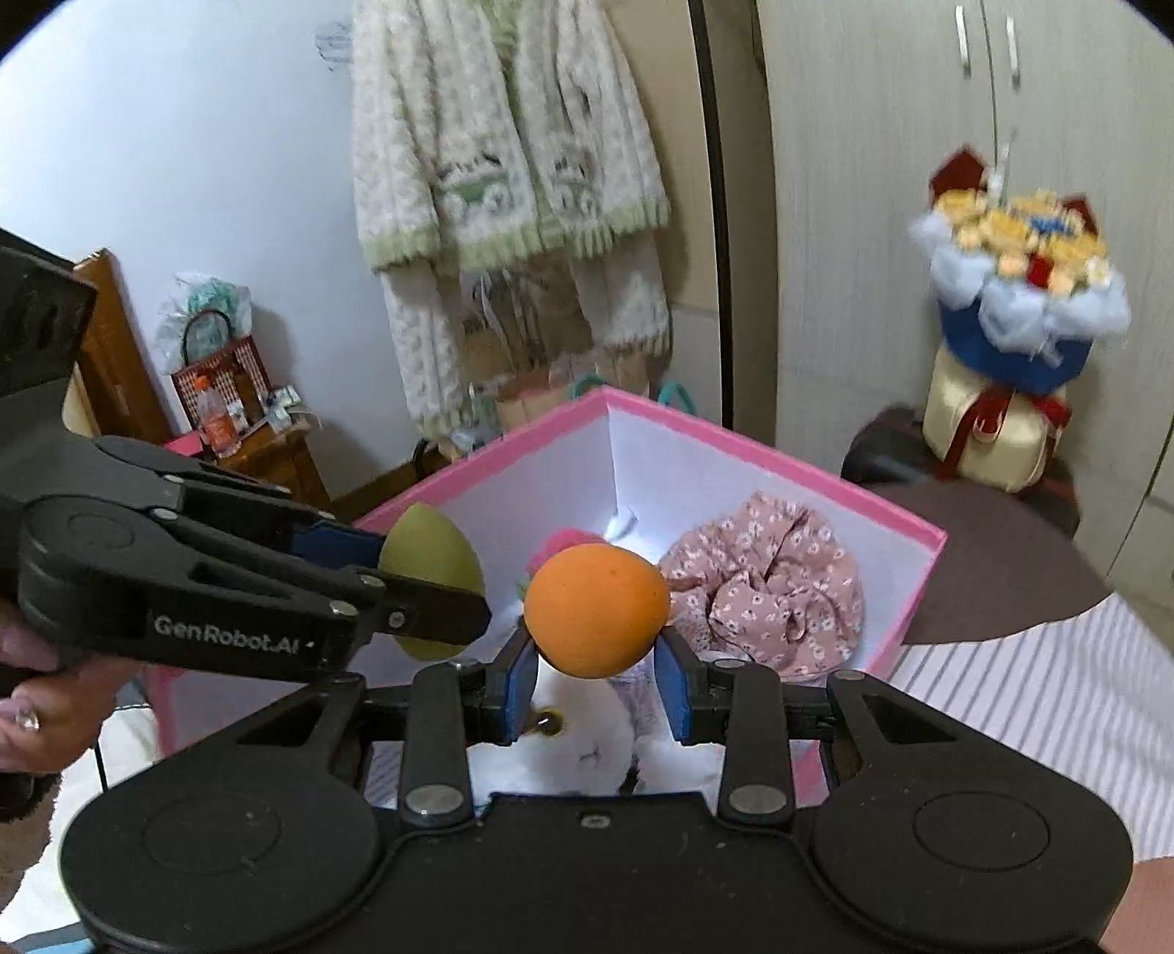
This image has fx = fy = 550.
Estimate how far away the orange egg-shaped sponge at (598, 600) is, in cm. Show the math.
Physical span ≈ 3.5 cm
Edges: (556, 668), (629, 551)
Span in pixels = √((629 − 556)² + (668 − 551)²) = 138 px
Depth = focal length × physical span ÷ span in pixels = 550 × 3.5 ÷ 138 = 13.9 cm
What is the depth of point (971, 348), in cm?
46.0
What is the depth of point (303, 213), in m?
1.070
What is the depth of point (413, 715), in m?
0.077
